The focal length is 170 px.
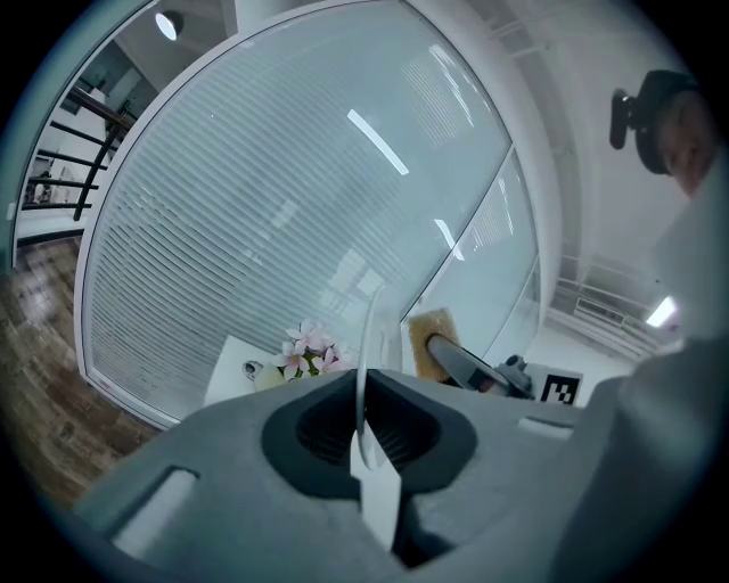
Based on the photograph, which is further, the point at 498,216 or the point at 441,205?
the point at 498,216

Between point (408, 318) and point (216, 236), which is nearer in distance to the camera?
point (216, 236)

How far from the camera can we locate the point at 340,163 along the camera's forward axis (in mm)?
418

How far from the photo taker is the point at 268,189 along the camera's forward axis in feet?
1.217

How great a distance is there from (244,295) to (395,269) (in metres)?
0.490

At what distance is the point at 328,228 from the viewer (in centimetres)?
46.9

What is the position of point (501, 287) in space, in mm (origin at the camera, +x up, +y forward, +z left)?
(5, 987, -933)

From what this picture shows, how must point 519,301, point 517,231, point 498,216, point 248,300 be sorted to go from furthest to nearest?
point 519,301 > point 517,231 > point 498,216 > point 248,300

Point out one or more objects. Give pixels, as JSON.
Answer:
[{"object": "plate", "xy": [371, 336]}]

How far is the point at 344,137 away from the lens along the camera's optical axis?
1.295 ft

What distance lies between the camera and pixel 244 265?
40.6 centimetres

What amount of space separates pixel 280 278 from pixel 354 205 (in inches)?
11.83

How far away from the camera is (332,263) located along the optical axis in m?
0.506

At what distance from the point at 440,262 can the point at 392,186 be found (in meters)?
0.360

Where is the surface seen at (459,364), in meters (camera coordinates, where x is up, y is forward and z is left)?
(-0.082, 0.160, -0.101)

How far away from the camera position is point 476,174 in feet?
2.047

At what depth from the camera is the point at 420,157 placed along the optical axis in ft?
1.646

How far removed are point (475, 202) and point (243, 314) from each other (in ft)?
3.332
